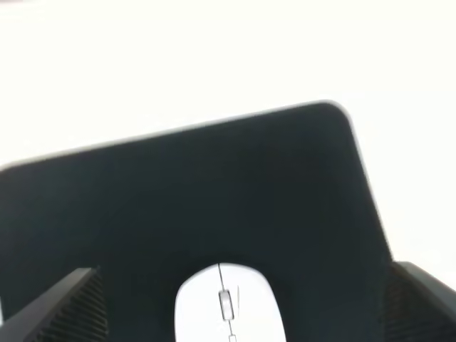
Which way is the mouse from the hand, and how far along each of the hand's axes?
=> 0.3 inches left, 3.0 inches down, 3.2 inches forward
